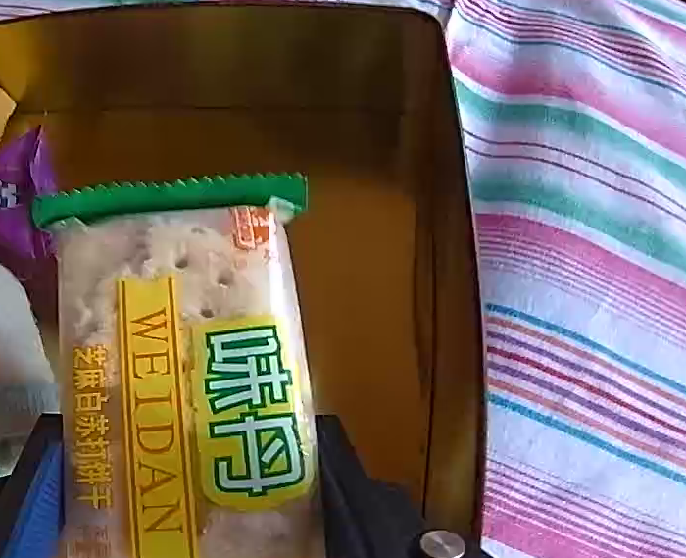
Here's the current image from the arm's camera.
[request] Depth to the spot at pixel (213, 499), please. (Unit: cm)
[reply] 9.7 centimeters.
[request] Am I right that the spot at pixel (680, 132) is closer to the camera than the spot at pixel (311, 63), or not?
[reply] No.
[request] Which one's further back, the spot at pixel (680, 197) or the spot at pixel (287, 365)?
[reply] The spot at pixel (680, 197).
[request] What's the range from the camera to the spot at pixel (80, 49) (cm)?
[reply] 21.3 centimeters.
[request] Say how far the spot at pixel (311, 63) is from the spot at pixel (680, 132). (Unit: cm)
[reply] 17.8 centimeters.
